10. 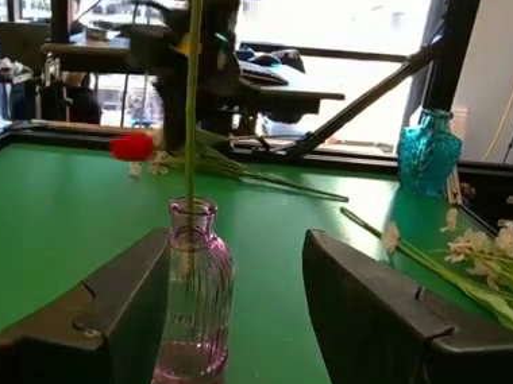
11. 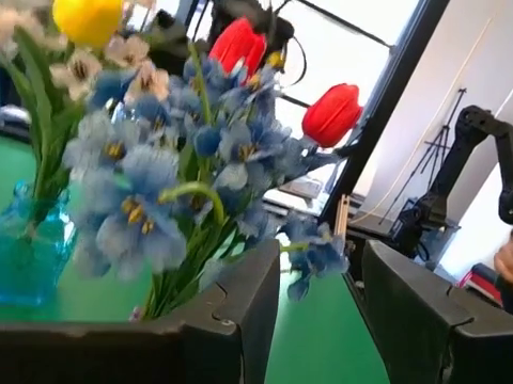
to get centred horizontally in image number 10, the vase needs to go left.
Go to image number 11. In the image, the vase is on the left.
